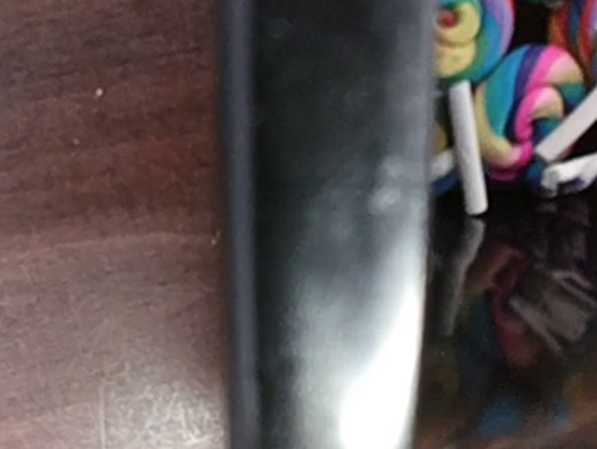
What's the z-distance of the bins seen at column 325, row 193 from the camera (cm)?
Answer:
Somewhere near 3.2 cm.
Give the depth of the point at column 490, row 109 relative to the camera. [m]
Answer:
Maybe 0.094 m.
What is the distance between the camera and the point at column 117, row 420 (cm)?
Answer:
The camera is 16.9 cm from the point at column 117, row 420.
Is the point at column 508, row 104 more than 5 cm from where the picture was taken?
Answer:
Yep.
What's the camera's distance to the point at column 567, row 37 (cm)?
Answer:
9.1 cm from the camera.
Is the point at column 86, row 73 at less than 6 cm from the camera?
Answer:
Nope.
